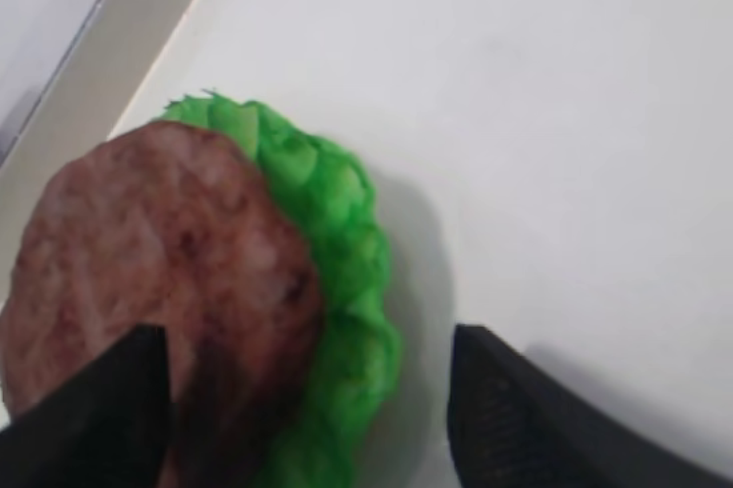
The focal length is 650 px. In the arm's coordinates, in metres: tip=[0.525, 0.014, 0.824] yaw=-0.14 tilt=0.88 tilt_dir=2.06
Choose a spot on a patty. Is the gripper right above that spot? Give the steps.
Patty: at (156, 230)
Going straight down, the gripper lands at: (307, 365)
Error right in the picture ≈ -0.031 m
Error up in the picture ≈ 0.030 m
Picture right, in the arm's axes = (cos(yaw), sin(yaw)) = (cos(-0.14), sin(-0.14)) = (0.990, -0.140)
Picture up, in the arm's axes = (-sin(yaw), cos(yaw)) = (0.140, 0.990)
Move = error right · picture right + error up · picture up = -0.031 · (0.990, -0.140) + 0.030 · (0.140, 0.990) = (-0.026, 0.034) m
New position = tip + move = (0.525, 0.014) + (-0.026, 0.034) = (0.499, 0.048) m
Length of the move = √((-0.026)² + 0.034²) = 0.043 m
Lined up (within 0.02 m)? 0.043 ≥ 0.02, so no
